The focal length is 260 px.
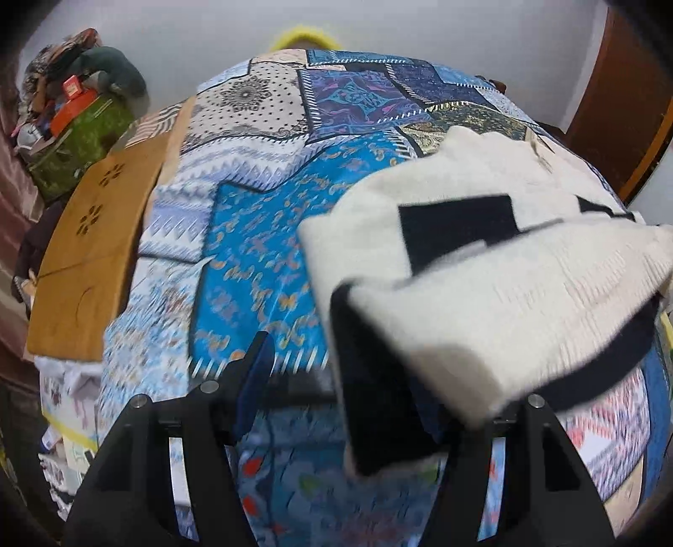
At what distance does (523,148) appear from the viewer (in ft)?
0.70

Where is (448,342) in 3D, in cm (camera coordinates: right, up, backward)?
(3.9, -2.5, -8.3)

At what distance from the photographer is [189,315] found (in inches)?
7.42

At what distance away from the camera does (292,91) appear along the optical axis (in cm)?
39.0

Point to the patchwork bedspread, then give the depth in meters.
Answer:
(261, 253), 0.227 meters

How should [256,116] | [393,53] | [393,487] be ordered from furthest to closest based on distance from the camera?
[393,53] → [256,116] → [393,487]

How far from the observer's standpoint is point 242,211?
1.027 ft

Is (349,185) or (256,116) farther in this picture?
(256,116)

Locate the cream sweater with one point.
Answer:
[484, 295]

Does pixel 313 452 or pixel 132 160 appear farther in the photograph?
pixel 132 160

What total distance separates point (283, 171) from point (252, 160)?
0.163ft

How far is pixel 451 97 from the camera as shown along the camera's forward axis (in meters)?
0.41

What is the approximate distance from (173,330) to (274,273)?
0.10 metres

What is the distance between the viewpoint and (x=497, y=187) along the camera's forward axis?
184mm

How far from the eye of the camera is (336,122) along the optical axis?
0.35 m

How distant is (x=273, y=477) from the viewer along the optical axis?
13.1cm

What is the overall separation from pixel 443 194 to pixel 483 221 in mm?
39

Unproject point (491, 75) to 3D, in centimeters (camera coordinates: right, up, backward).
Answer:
(96.5, 123.8, -105.5)

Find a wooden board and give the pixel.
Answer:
(93, 253)

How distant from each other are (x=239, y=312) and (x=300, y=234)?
81 mm
